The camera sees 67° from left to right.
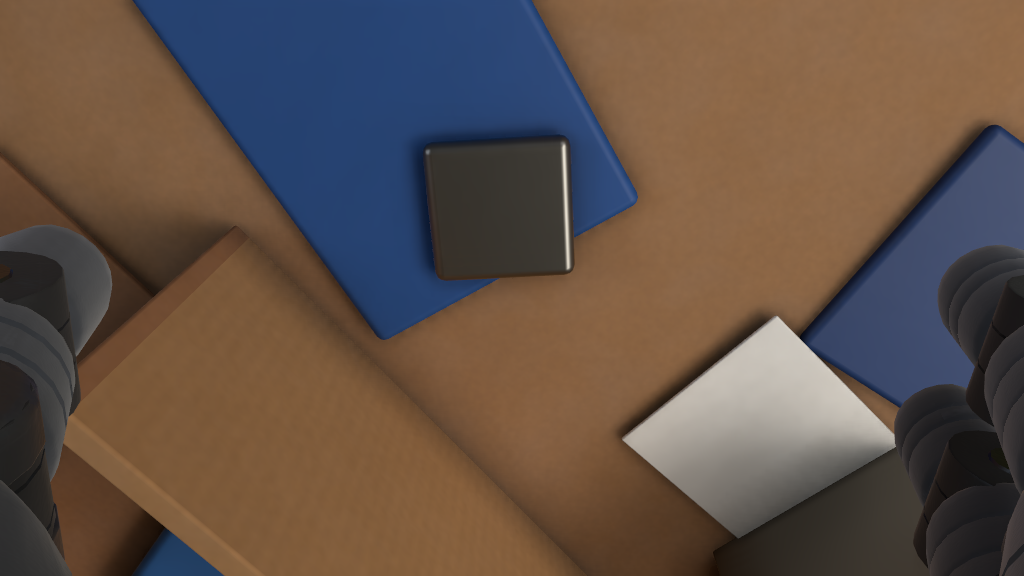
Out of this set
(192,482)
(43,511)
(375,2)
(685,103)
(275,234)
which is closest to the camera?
(43,511)

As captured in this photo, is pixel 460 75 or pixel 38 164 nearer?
pixel 460 75

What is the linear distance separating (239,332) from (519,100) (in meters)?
0.211

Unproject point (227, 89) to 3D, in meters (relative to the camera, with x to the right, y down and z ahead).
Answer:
(-0.171, -0.119, 0.465)

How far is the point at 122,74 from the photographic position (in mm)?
476

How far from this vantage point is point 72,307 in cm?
13.4

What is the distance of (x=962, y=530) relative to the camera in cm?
11.9

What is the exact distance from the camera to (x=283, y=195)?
490 millimetres

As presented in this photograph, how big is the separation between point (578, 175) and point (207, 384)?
24.5 cm

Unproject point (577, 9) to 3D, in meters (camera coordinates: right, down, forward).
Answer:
(0.038, -0.164, 0.456)

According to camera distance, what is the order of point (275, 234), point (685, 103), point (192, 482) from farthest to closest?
point (275, 234) > point (685, 103) > point (192, 482)

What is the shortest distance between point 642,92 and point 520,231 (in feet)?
0.369

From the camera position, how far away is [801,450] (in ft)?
1.847

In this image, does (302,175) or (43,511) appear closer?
(43,511)

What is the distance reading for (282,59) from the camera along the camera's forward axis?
45.8cm

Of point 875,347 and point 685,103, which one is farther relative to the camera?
point 875,347

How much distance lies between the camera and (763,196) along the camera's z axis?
49.7 centimetres

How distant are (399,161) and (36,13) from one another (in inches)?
9.11

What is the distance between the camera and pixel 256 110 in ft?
1.542

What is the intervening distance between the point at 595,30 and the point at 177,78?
256 millimetres

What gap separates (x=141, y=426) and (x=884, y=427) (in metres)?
0.481

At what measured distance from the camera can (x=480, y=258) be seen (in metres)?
0.489

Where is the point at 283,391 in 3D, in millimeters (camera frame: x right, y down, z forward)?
(-129, 59, 440)
